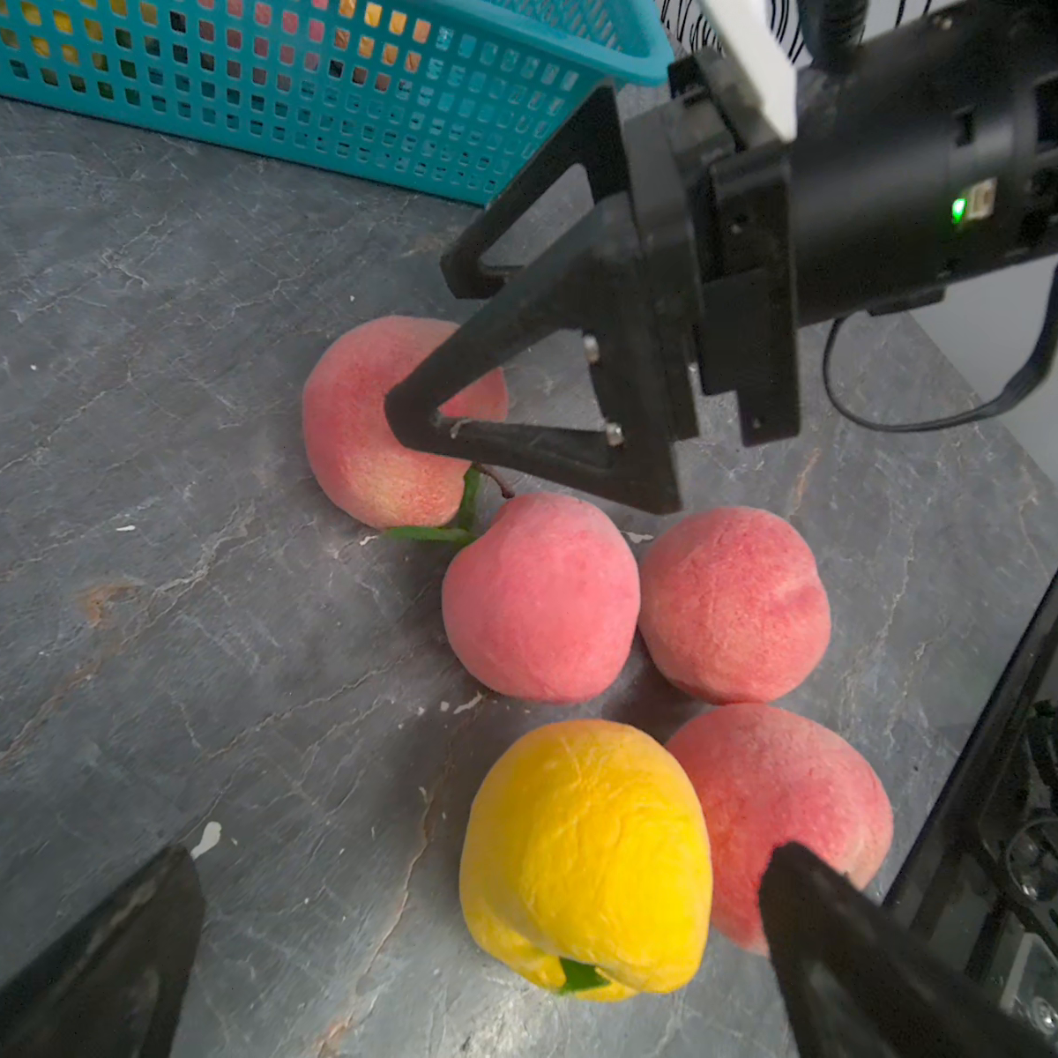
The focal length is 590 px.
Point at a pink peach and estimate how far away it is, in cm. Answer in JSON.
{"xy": [733, 592], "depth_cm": 22.6}
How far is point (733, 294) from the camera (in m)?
0.126
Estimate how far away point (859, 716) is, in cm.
30.9
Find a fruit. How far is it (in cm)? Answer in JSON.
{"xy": [586, 875], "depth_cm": 15.3}
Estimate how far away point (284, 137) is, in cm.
30.1
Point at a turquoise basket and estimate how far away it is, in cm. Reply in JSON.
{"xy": [416, 93], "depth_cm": 28.4}
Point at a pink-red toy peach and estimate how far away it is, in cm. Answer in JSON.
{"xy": [540, 589], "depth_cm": 19.1}
